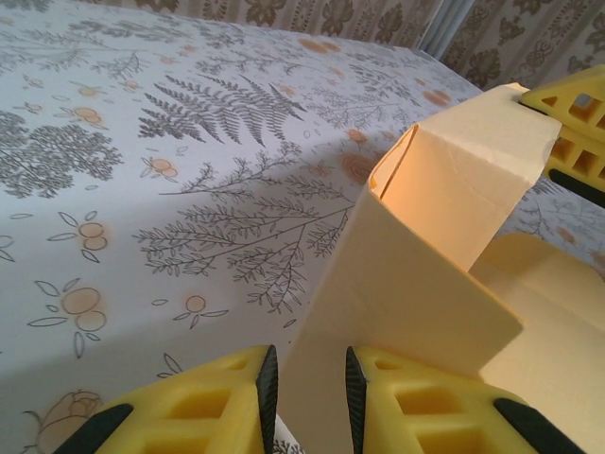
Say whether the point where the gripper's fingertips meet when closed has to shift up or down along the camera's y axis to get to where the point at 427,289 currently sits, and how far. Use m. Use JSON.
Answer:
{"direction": "up", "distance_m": 0.021}

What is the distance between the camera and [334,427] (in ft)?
0.358

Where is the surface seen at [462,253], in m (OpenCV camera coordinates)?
(0.050, 0.008, 0.116)

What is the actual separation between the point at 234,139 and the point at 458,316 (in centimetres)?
21.6

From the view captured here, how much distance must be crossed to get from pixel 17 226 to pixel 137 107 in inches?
4.75

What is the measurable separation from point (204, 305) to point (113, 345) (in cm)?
3.8

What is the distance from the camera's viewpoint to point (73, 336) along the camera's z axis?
5.18 inches

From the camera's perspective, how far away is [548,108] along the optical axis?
0.567ft

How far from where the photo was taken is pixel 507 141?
117mm

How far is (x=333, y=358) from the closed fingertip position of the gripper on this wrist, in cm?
0.8

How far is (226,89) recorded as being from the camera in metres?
0.306

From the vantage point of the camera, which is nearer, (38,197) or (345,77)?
(38,197)

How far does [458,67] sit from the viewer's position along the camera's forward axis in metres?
0.743

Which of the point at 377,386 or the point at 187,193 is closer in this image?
the point at 377,386

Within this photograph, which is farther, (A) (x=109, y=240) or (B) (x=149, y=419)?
(A) (x=109, y=240)

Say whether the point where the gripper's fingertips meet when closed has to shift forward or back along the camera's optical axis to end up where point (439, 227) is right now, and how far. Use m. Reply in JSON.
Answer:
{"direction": "forward", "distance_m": 0.022}

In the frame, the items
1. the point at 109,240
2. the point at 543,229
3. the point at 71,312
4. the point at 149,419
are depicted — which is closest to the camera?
the point at 149,419

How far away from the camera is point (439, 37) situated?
0.727 meters

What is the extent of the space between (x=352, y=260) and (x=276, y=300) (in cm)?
9.6

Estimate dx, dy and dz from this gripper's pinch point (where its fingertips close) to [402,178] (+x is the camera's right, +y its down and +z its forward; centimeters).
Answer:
(2.8, -5.0, 2.0)

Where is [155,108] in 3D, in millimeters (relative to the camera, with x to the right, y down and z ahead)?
(-102, -81, 250)

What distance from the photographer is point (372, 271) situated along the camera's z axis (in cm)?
8.3

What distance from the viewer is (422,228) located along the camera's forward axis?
11.7cm

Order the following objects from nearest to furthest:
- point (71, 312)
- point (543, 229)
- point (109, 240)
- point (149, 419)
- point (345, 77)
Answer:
point (149, 419) → point (71, 312) → point (109, 240) → point (543, 229) → point (345, 77)

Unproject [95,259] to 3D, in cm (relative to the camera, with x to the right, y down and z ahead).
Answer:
(-9.0, 1.4, 15.5)

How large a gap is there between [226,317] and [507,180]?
11.9 cm

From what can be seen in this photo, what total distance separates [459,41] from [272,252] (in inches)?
28.92
